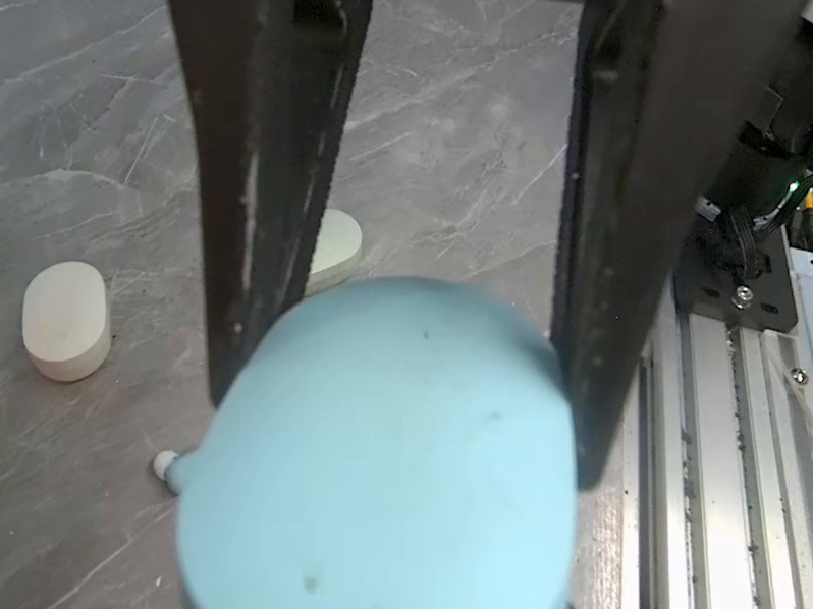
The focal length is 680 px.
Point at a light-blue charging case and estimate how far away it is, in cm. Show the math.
Location: (377, 514)
Edge pixels: (179, 551), (572, 551)
Apparent span = 572 - 179 = 393 px
Actual span ≈ 3.7 cm
Depth = focal length * actual span / apparent span = 680 * 3.7 / 393 = 6.4 cm
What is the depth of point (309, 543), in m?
0.062
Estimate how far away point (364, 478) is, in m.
0.067
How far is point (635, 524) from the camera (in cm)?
33.6
